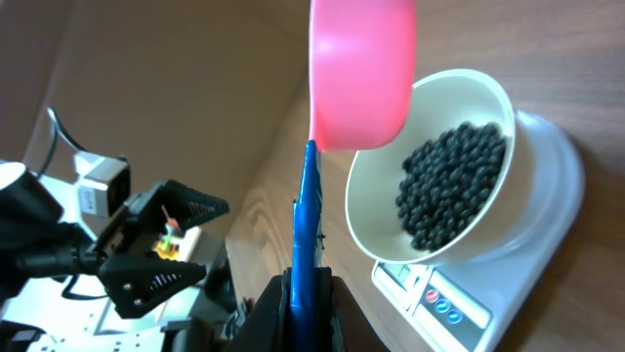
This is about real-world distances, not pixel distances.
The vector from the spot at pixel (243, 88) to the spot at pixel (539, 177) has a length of 846 mm.
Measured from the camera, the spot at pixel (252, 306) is 685 mm away.
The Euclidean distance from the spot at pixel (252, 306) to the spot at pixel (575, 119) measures 639 mm.
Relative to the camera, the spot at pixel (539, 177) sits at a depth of 229 mm.
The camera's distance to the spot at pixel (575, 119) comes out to 262 mm.
